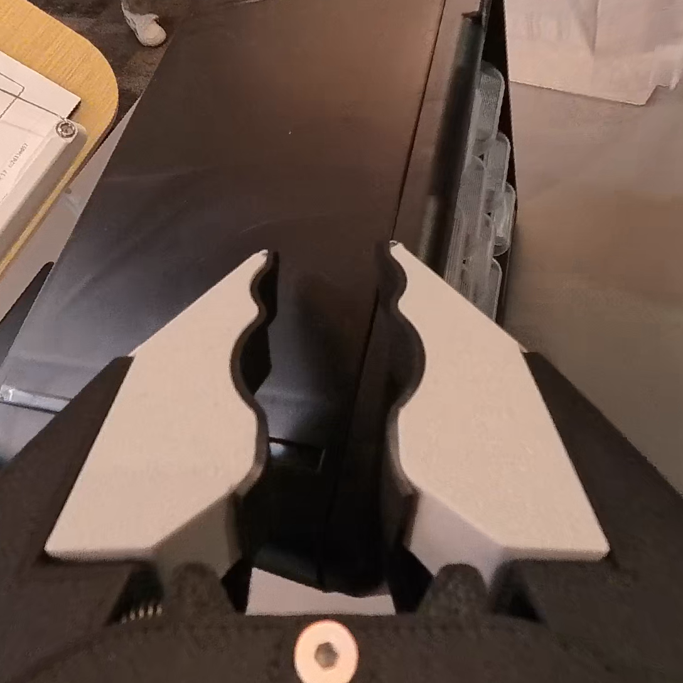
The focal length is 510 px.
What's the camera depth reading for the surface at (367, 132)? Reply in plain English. Maybe 0.172m.
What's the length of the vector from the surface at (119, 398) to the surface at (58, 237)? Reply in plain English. That's roughly 0.587m.
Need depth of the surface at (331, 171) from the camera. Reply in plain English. The camera is 0.170m from the surface at (331, 171).
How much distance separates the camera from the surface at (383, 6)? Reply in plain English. About 0.196m from the camera.
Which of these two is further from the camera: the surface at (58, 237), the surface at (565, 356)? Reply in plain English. The surface at (58, 237), by depth.
